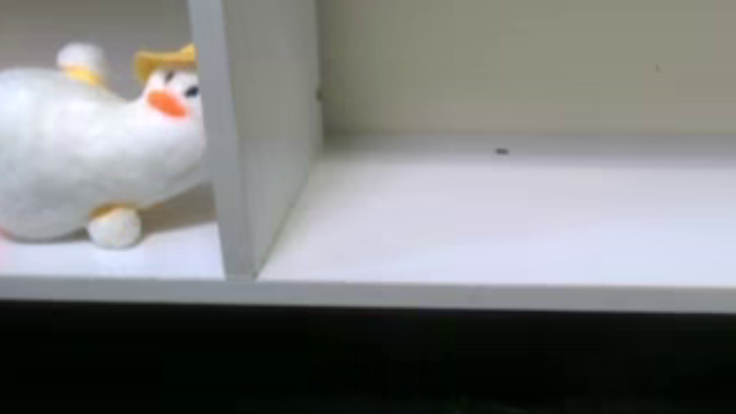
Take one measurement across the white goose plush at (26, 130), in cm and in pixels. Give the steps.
Real span ≈ 7.4 cm
Opposite edges: (25, 239), (28, 70)
Apparent span = √((28 - 25)² + (239 - 70)²) = 169 px
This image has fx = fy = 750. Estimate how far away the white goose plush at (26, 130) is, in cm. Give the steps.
Depth = focal length · real span / apparent span = 750 · 7.4 / 169 = 32.8 cm
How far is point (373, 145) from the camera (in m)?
0.459
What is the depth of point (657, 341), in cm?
41.0
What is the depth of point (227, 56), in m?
0.283
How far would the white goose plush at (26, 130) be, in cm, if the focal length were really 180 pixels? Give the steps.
Depth = focal length · real span / apparent span = 180 · 7.4 / 169 = 7.9 cm
